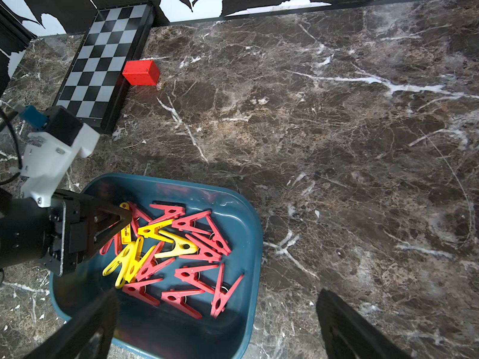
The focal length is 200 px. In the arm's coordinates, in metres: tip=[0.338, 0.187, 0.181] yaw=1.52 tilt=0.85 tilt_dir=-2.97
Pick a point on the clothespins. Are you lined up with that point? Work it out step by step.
Clothespins: pixel (179, 245)
Going straight down, the gripper lands at: (250, 279)
Offset right in the image ≈ -0.089 m
Offset up in the image ≈ 0.038 m
Image right, in the arm's axes = (cos(yaw), sin(yaw)) = (cos(1.52), sin(1.52)) = (0.051, 0.999)
Image up, in the arm's axes = (-sin(yaw), cos(yaw)) = (-0.999, 0.051)
Move = offset right × image right + offset up × image up = -0.089 × (0.051, 0.999) + 0.038 × (-0.999, 0.051) = (-0.043, -0.087) m
Target = tip + move = (0.338, 0.187) + (-0.043, -0.087) = (0.295, 0.100) m
Distance to move = √((-0.043)² + (-0.087)²) = 0.097 m
Lined up (within 0.02 m)? 0.097 ≥ 0.02, so no
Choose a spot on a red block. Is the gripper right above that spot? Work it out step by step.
Red block: pixel (140, 72)
Going straight down, the gripper lands at: (250, 279)
Offset right in the image ≈ -0.173 m
Offset up in the image ≈ 0.319 m
Image right, in the arm's axes = (cos(yaw), sin(yaw)) = (cos(1.52), sin(1.52)) = (0.051, 0.999)
Image up, in the arm's axes = (-sin(yaw), cos(yaw)) = (-0.999, 0.051)
Move = offset right × image right + offset up × image up = -0.173 × (0.051, 0.999) + 0.319 × (-0.999, 0.051) = (-0.328, -0.157) m
Target = tip + move = (0.338, 0.187) + (-0.328, -0.157) = (0.010, 0.030) m
Distance to move = √((-0.328)² + (-0.157)²) = 0.364 m
Lined up (within 0.02 m)? 0.364 ≥ 0.02, so no
